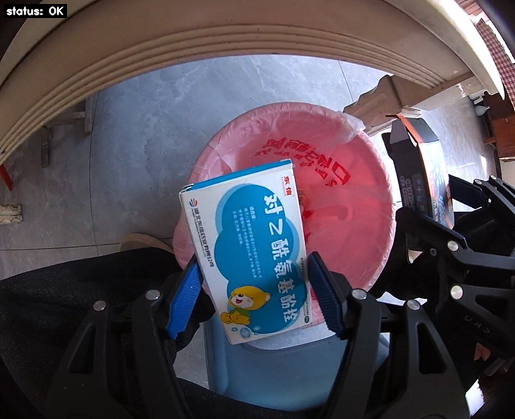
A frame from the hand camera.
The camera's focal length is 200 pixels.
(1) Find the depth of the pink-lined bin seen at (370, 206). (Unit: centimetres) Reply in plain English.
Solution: The camera's distance to the pink-lined bin seen at (370, 206) comes out to 25.2 centimeters.
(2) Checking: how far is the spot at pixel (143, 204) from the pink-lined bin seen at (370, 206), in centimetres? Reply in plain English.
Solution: The distance from the spot at pixel (143, 204) to the pink-lined bin seen at (370, 206) is 47.5 centimeters.
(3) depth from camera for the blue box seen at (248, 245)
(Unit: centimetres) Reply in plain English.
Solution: Looking through the camera, the blue box seen at (248, 245) is about 10.3 centimeters away.
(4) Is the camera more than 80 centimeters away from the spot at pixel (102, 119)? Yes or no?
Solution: no
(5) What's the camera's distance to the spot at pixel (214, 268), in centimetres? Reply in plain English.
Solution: The range from the camera to the spot at pixel (214, 268) is 10.3 centimeters.
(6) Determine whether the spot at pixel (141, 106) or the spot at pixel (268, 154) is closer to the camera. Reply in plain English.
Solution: For the spot at pixel (141, 106) versus the spot at pixel (268, 154), closer to the camera is the spot at pixel (268, 154).
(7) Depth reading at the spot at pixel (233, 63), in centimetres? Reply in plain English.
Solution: The spot at pixel (233, 63) appears at a camera distance of 45.5 centimeters.
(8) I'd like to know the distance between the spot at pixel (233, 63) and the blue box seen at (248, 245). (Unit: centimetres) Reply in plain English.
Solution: The Euclidean distance from the spot at pixel (233, 63) to the blue box seen at (248, 245) measures 55.8 centimeters.
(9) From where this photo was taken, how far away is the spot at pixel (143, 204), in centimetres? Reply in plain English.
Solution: The camera's distance to the spot at pixel (143, 204) comes out to 42.8 centimeters.
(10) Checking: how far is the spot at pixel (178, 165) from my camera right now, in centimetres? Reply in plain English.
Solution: The spot at pixel (178, 165) lies at roughly 44.0 centimeters from the camera.
